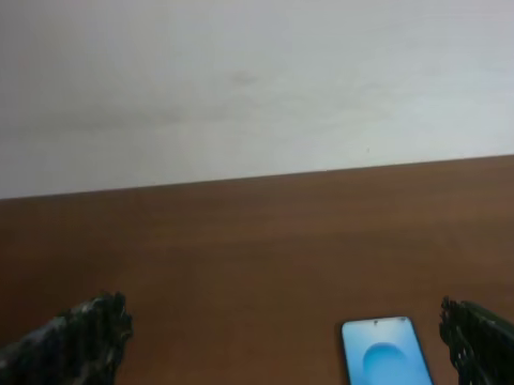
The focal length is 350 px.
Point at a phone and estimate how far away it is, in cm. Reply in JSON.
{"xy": [386, 363], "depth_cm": 33.7}
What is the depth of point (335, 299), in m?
0.403
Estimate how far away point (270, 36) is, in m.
0.475
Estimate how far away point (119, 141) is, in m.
0.564
